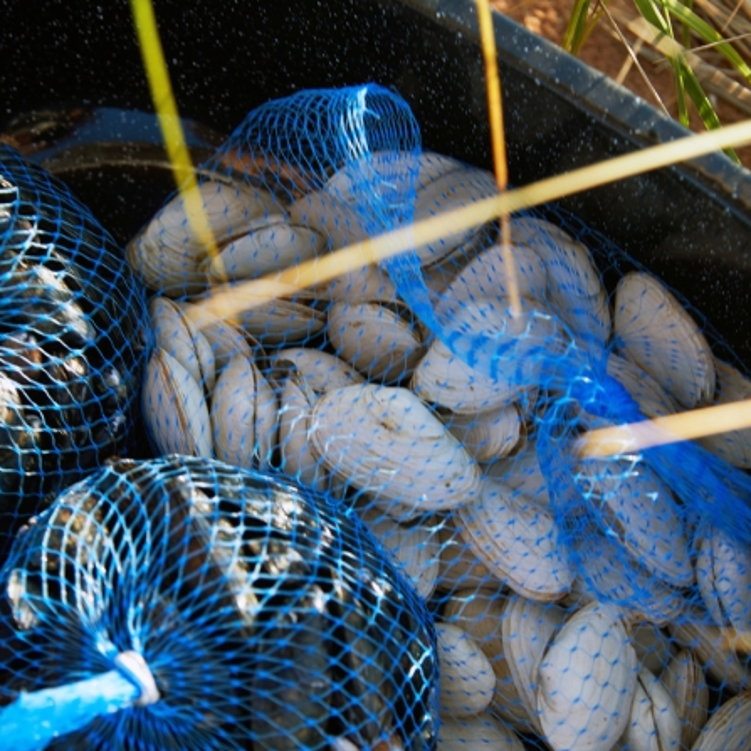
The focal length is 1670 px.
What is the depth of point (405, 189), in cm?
52.6
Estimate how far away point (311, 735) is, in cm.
43.6
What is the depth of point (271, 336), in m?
0.53
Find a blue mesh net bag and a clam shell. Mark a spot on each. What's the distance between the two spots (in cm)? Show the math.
Blue mesh net bag: at (501, 461), depth ≈ 52.0 cm
Clam shell: at (392, 447), depth ≈ 49.1 cm
Offset in the image plane ≈ 3.6 cm
Depth offset = 52.0 − 49.1 = 2.9 cm
Distance = √(offset in the image plane² + depth offset²) = √(3.6² + 2.9²) = 4.6 cm
